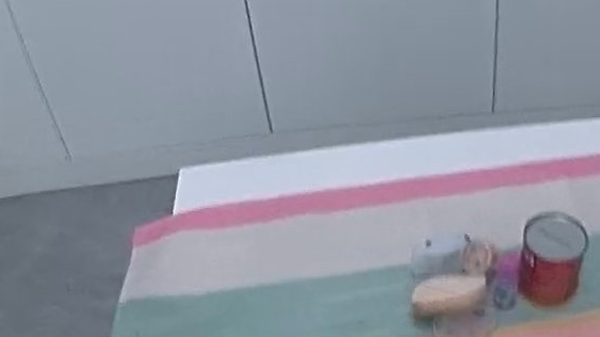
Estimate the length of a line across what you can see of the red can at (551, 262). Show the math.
True size ≈ 8.1 cm
Opposite edges: (545, 307), (559, 212)
Apparent size = √((559 - 545)² + (307 - 212)²) = 96 px
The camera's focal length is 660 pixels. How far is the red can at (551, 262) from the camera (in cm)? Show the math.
Distance = focal length · true size / apparent size = 660 · 8.1 / 96 = 55.7 cm
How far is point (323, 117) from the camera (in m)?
1.347
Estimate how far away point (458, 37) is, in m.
1.227
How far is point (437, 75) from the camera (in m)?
1.288
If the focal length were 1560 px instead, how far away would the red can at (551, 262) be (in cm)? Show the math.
Distance = focal length · true size / apparent size = 1560 · 8.1 / 96 = 131.6 cm
